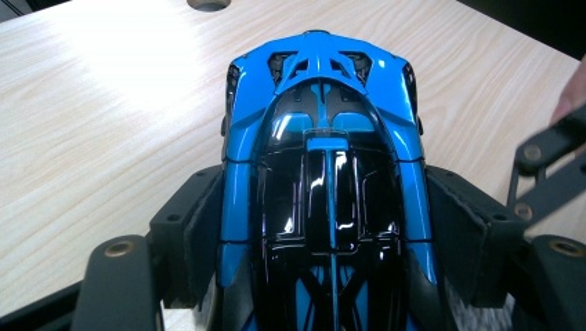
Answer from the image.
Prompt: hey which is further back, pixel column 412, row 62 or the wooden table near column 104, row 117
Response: pixel column 412, row 62

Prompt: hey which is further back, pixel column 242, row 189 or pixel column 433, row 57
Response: pixel column 433, row 57

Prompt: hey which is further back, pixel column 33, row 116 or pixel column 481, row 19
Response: pixel column 481, row 19

